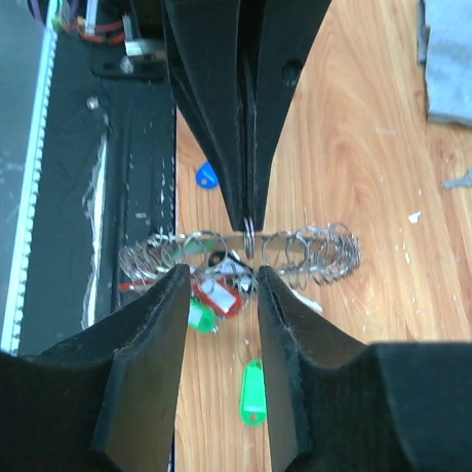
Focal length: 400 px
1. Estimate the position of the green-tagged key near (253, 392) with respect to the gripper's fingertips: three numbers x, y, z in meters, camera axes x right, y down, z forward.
[0.017, 0.113, 0.163]
